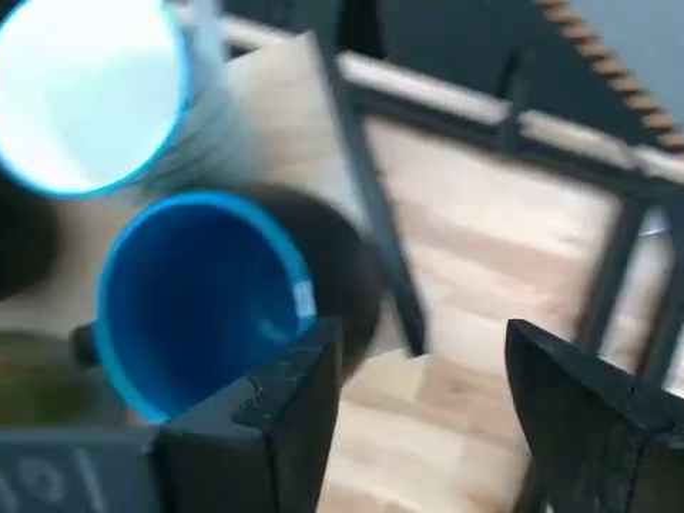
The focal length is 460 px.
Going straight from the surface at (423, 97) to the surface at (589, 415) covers 37.6 cm.
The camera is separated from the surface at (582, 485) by 6.8 cm.
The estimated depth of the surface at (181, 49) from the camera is 17.5 cm.
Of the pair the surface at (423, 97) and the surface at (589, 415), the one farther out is the surface at (423, 97).
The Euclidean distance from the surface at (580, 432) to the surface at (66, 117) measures 20.5 cm.
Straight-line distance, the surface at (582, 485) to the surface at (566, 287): 35.3 cm.
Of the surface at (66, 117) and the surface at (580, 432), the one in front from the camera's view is the surface at (580, 432).
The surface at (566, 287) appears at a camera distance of 38.4 cm.
